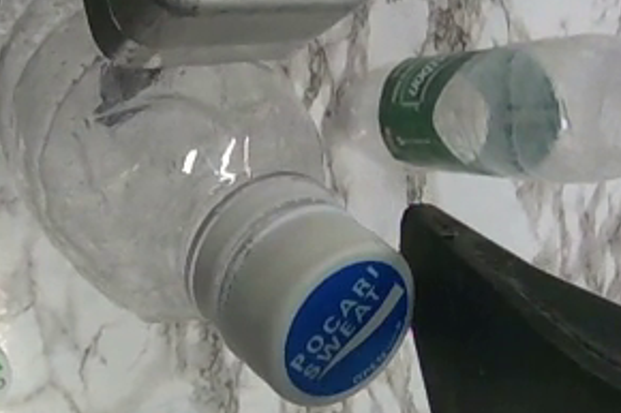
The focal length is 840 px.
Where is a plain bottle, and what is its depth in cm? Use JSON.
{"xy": [574, 110], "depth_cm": 32.3}
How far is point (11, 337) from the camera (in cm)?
41.4
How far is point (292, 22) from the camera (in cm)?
13.4
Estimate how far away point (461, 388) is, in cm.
11.4
